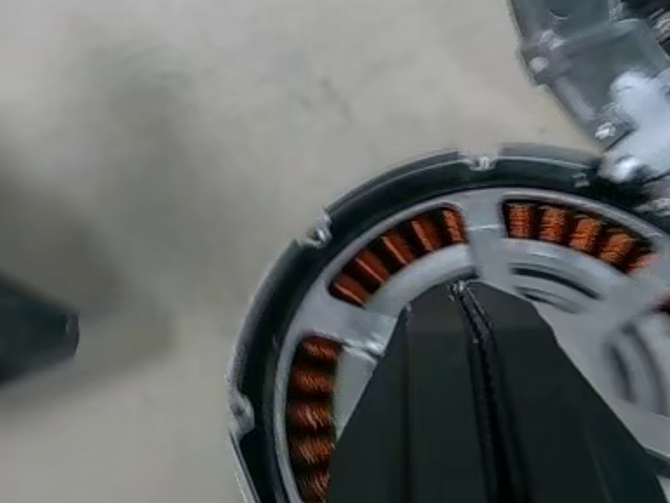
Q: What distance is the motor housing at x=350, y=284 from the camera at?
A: It's about 12.2 centimeters away.
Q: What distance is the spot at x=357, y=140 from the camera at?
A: It's about 16.9 centimeters away.
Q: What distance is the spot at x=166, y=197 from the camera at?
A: It's about 16.7 centimeters away.
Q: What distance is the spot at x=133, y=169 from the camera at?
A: It's about 17.2 centimeters away.
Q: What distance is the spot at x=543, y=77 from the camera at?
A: It's about 13.1 centimeters away.
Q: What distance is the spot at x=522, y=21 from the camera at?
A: It's about 12.9 centimeters away.
